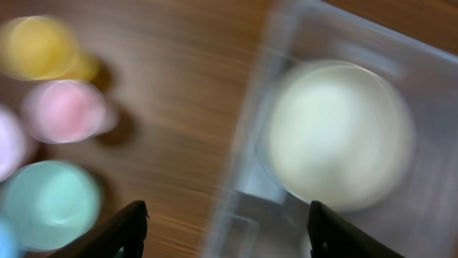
Would swinging the camera right bring the green bowl at <51, 201> closer to the middle of the image?
No
If each half of the frame held a separate inventory, which half's inventory, right or left, would contain the pink cup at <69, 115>?
Left
Which way should the green bowl at <51, 201> slide to reach the nearer side edge of the photo, right or left?
Left
